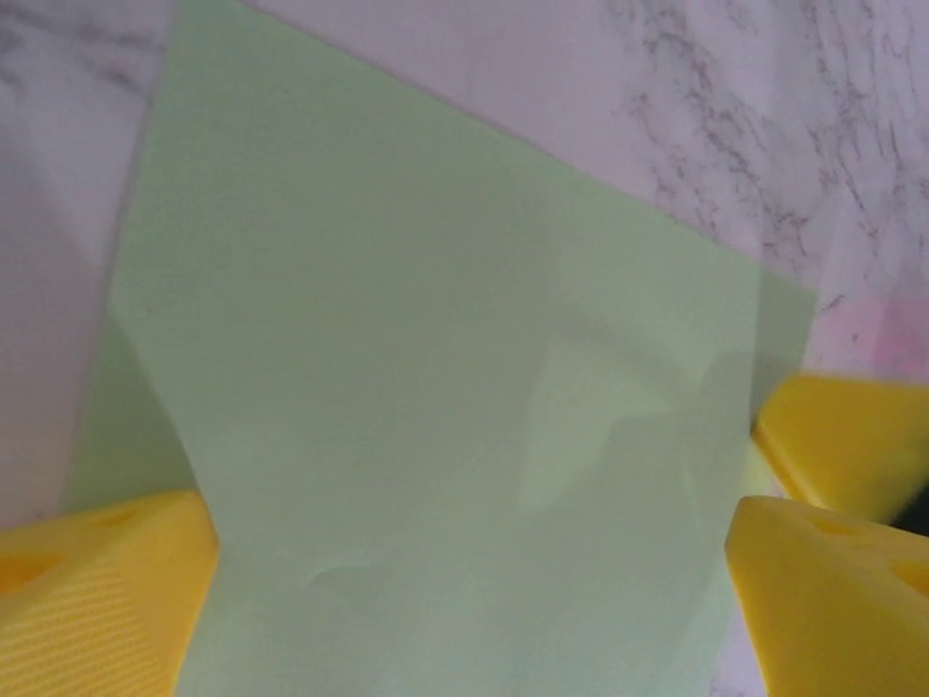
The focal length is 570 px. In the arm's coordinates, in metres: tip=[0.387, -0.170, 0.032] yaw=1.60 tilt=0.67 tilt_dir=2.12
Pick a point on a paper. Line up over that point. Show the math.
Paper: pixel (456, 381)
Going straight down, the gripper lands at: (407, 477)
Offset right in the image ≈ 0.012 m
Offset up in the image ≈ 0.018 m
Image right, in the arm's axes = (cos(yaw), sin(yaw)) = (cos(1.60), sin(1.60)) = (-0.029, 1.000)
Image up, in the arm's axes = (-sin(yaw), cos(yaw)) = (-1.000, -0.029)
Move = offset right × image right + offset up × image up = 0.012 × (-0.029, 1.000) + 0.018 × (-1.000, -0.029) = (-0.018, 0.011) m
New position = tip + move = (0.387, -0.170) + (-0.018, 0.011) = (0.369, -0.159) m
Length of the move = √((-0.018)² + 0.011²) = 0.021 m
Lined up before moving (within 0.02 m)? 0.021 ≥ 0.02, so no
